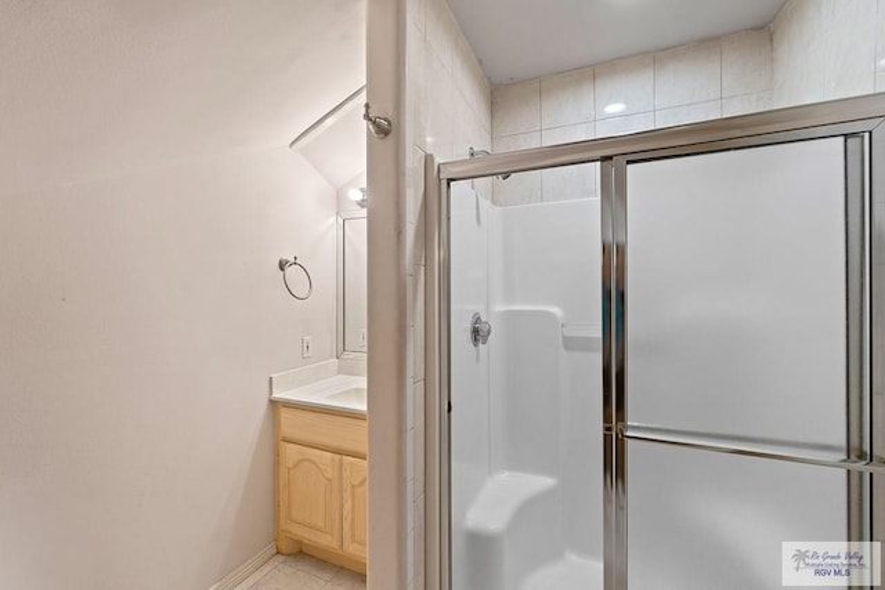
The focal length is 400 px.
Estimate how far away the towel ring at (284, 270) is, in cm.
213.3
